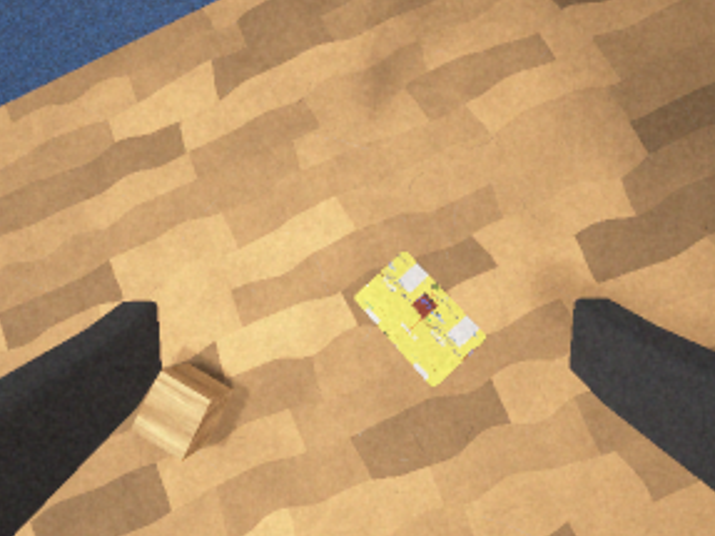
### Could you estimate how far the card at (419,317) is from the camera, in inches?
15.1

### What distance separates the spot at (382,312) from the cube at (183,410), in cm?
15.7

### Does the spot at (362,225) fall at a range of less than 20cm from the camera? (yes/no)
no

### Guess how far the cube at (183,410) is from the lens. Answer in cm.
35.6

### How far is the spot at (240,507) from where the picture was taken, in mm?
391

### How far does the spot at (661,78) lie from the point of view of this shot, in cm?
37.2

